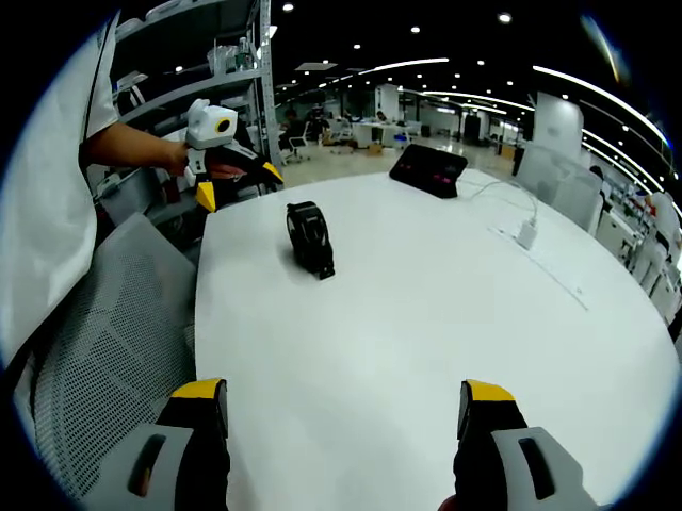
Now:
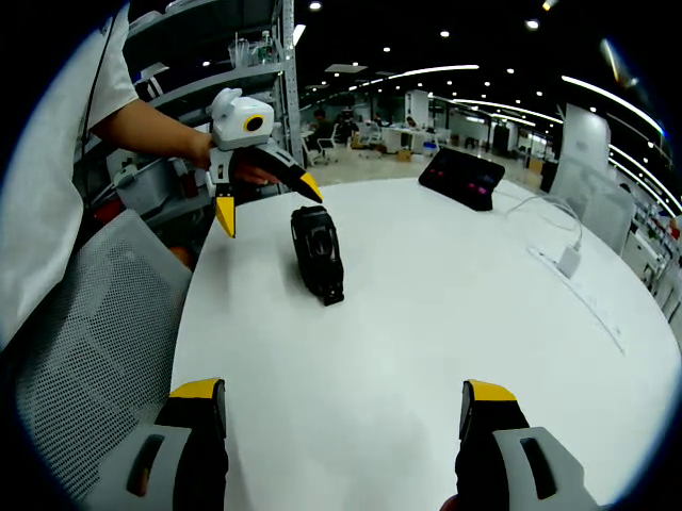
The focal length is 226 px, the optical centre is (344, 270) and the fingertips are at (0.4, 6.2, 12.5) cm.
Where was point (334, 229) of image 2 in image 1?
[323, 219]
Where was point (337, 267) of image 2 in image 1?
[327, 249]
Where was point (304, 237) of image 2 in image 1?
[300, 226]
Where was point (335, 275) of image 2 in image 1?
[326, 255]
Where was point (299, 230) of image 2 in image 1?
[295, 220]
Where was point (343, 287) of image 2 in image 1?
[334, 264]
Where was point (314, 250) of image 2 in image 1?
[310, 235]
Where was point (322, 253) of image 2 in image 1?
[316, 238]
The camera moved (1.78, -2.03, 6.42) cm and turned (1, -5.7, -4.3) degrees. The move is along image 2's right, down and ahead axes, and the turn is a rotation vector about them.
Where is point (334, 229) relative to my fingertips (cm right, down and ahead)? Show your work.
Same point in image 1: (323, 219)
Lens distortion: small
With the camera's turn undone = (323, 219) rotated by (-1, 5.7, 4.3) degrees = (349, 223)
Parallax in x = 349 − 334 = 15 px
Pixels from centre = 349 − 344 = 5 px
Depth = (focal length × move right − pixels from centre × move ahead) ÷ parallax = (226 × 1.78 − 5 × 6.42) ÷ 15 = (402.28 − 32.1) ÷ 15 = 370.18 ÷ 15 = 24.7 cm
Right of the camera = (x − centre x) × depth ÷ focal length = (334 − 344) × 24.7 ÷ 226 = -1.1 cm
Down from the camera = (y − centre y) × depth ÷ focal length = (229 − 270) × 24.7 ÷ 226 = -4.5 cm
Offset = (right, down, depth) − fingertips = (-1.1, -4.5, 24.7) − (0.4, 6.2, 12.5) = (-1.5, -10.7, 12.2) cm
Would the fingertips close on that exact spot? no
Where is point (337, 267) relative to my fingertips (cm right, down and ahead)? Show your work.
Same point in image 1: (327, 249)
Lens distortion: small
With the camera's turn undone = (327, 249) rotated by (-1, 5.7, 4.3) degrees = (351, 253)
Parallax in x = 351 − 337 = 14 px
Pixels from centre = 351 − 344 = 7 px
Depth = (focal length × move right − pixels from centre × move ahead) ÷ parallax = (226 × 1.78 − 7 × 6.42) ÷ 14 = (402.28 − 44.94) ÷ 14 = 357.34 ÷ 14 = 25.5 cm
Right of the camera = (x − centre x) × depth ÷ focal length = (337 − 344) × 25.5 ÷ 226 = -0.8 cm
Down from the camera = (y − centre y) × depth ÷ focal length = (267 − 270) × 25.5 ÷ 226 = -0.3 cm
Offset = (right, down, depth) − fingertips = (-0.8, -0.3, 25.5) − (0.4, 6.2, 12.5) = (-1.2, -6.5, 13.0) cm
Would the fingertips close on that exact spot? no
